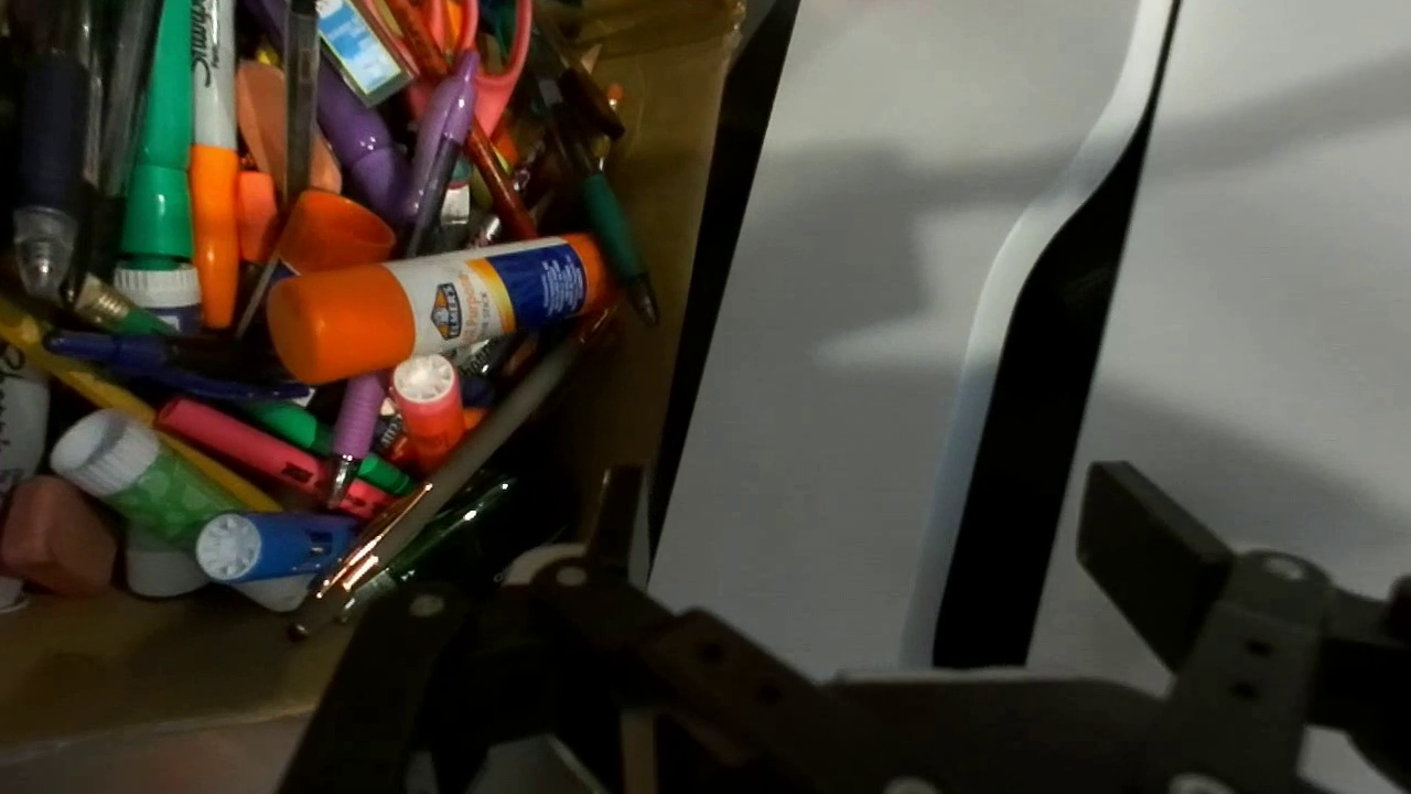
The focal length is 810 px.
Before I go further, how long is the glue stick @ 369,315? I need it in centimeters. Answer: 9.8 centimetres
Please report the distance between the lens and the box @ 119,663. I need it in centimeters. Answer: 20.0 centimetres
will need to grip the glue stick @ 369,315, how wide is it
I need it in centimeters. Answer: 2.5 centimetres
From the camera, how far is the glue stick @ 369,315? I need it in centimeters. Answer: 20.3 centimetres
